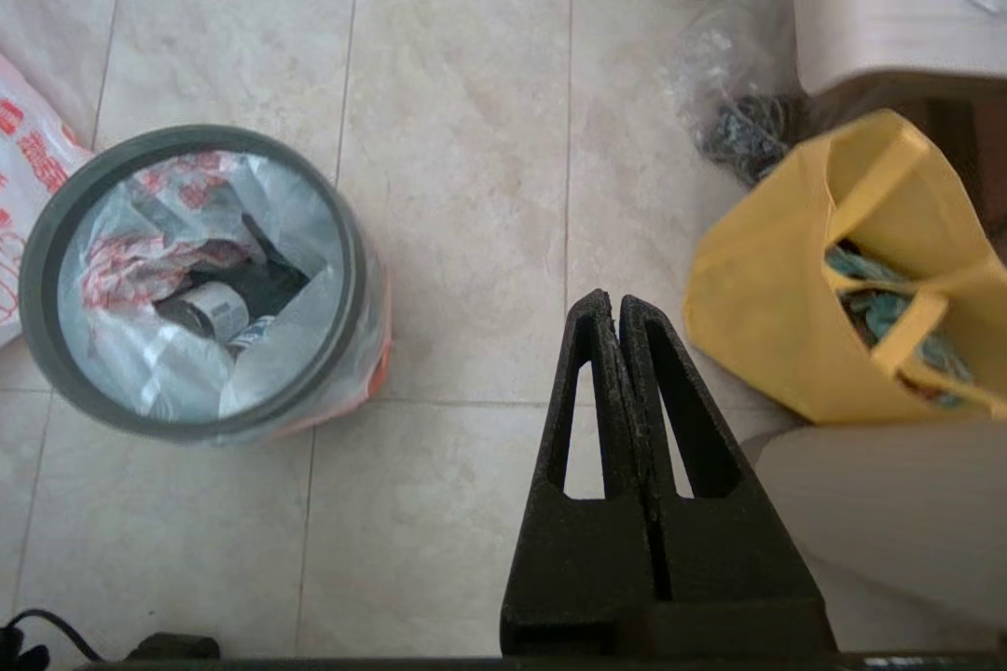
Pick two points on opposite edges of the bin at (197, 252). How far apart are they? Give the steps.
True span ≈ 26.2 cm
Endpoints: (181, 125), (221, 443)
Span in the image = √((221 − 181)² + (443 − 125)²) = 321 px
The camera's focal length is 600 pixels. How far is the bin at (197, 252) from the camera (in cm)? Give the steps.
Distance from the camera = focal length × true span / span in the image = 600 × 26.2 / 321 = 49.0 cm
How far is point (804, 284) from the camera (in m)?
0.588
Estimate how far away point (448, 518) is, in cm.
73.2
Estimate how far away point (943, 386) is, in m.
0.524
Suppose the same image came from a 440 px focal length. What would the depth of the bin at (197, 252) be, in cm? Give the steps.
Distance from the camera = focal length × true span / span in the image = 440 × 26.2 / 321 = 35.9 cm
